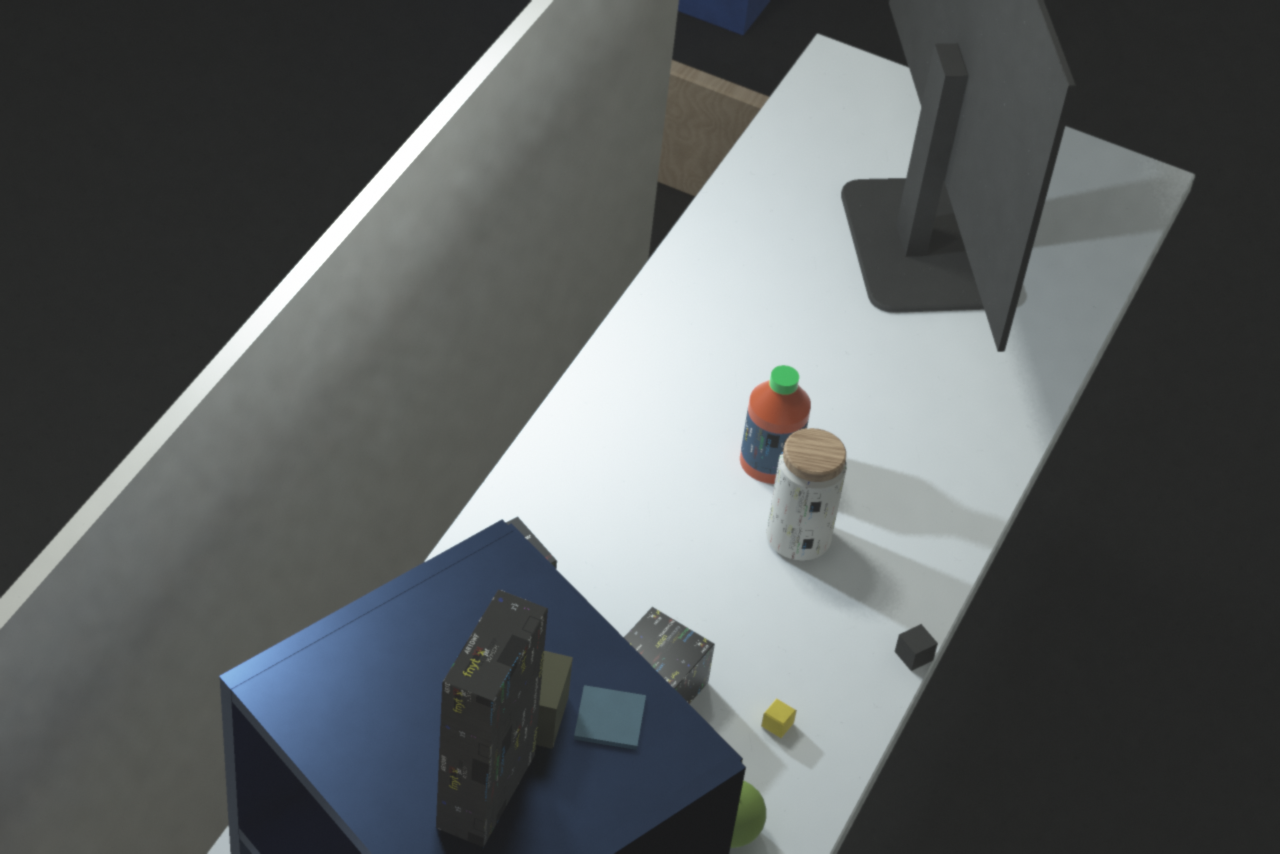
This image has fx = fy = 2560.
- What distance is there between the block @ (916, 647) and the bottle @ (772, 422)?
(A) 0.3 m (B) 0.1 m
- A
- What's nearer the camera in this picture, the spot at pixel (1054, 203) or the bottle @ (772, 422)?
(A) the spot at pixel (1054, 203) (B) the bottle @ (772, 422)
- B
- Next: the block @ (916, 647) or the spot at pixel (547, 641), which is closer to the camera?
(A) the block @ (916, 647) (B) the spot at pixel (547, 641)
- B
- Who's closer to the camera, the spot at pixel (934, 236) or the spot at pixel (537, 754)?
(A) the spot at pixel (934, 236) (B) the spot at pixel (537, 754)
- B
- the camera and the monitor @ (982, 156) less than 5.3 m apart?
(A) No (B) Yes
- B
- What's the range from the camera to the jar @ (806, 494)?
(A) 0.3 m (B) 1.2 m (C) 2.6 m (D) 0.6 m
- C
